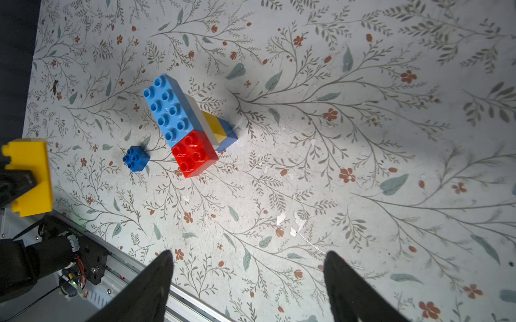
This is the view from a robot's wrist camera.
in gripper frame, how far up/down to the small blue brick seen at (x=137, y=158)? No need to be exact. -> 5 cm down
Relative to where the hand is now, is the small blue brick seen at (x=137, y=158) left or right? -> left
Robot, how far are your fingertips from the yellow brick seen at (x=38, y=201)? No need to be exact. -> 20 cm
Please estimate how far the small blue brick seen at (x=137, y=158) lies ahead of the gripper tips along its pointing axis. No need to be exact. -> 21 cm
